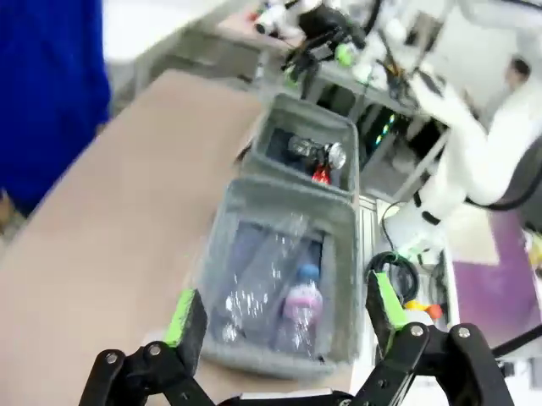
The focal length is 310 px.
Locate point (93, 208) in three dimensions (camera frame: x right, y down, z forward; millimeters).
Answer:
(-304, 2, 465)

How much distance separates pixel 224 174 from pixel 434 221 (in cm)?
52.9

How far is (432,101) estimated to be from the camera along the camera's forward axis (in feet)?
5.367

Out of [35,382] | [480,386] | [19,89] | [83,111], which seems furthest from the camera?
[83,111]

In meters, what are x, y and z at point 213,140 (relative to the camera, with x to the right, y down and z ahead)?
(-0.128, -0.148, 0.664)

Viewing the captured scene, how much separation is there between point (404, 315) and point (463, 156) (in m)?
0.636

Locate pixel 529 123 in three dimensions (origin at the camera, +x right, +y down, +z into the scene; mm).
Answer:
(526, -170, 448)

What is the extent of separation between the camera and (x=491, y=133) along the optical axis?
523mm

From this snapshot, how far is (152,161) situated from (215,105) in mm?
267

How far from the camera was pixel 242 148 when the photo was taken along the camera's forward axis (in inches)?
24.93

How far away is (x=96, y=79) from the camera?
573 millimetres

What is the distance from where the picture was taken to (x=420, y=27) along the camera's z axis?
178.5 centimetres

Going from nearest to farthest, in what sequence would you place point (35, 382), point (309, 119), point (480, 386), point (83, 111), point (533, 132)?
1. point (480, 386)
2. point (35, 382)
3. point (533, 132)
4. point (83, 111)
5. point (309, 119)

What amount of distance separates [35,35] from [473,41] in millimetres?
3072

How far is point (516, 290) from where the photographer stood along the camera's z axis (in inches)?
28.84

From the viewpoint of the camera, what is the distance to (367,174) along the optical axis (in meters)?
2.153

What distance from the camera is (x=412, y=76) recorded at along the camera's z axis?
5.799 feet

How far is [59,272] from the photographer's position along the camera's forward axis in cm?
37.8

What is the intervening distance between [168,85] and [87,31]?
298 millimetres

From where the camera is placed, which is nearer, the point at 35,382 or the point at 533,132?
the point at 35,382

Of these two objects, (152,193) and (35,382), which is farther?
(152,193)

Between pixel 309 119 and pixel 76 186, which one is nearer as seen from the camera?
pixel 76 186

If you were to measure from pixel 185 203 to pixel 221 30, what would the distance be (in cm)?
127.4
